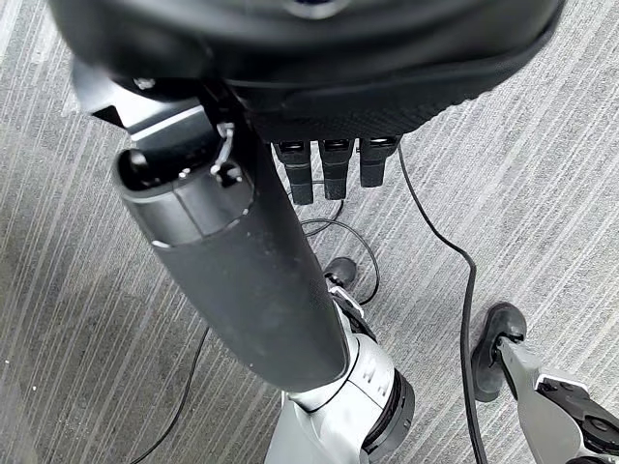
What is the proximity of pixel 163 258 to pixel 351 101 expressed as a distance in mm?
55

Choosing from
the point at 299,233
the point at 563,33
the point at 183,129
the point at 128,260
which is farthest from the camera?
the point at 128,260

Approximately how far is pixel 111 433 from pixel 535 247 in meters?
1.044

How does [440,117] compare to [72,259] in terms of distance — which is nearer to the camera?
[440,117]

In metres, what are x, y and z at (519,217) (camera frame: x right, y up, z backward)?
(0.399, 0.042, -0.558)

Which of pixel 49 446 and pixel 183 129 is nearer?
pixel 183 129

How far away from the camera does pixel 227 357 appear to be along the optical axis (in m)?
0.654

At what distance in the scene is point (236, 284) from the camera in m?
0.073

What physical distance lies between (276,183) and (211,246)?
0.95 inches

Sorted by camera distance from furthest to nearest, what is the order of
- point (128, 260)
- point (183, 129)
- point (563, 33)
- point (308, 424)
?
1. point (128, 260)
2. point (563, 33)
3. point (308, 424)
4. point (183, 129)

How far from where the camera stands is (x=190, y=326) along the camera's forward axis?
66.6 cm

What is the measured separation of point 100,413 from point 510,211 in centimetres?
103.9

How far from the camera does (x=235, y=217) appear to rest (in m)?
0.065

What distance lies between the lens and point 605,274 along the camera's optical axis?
1.780ft

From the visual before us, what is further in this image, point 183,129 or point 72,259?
point 72,259

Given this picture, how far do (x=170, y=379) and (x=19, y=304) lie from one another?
0.461 meters

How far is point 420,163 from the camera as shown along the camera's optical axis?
1.890ft

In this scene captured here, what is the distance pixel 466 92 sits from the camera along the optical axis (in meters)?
0.055

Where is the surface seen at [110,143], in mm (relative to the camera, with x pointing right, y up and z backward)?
(-458, 221, -679)

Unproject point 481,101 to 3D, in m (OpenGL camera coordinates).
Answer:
(0.324, 0.261, -0.557)

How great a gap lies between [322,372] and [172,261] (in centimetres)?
6.5

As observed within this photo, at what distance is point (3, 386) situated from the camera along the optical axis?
78.4 centimetres

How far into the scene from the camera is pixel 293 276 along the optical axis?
82 mm
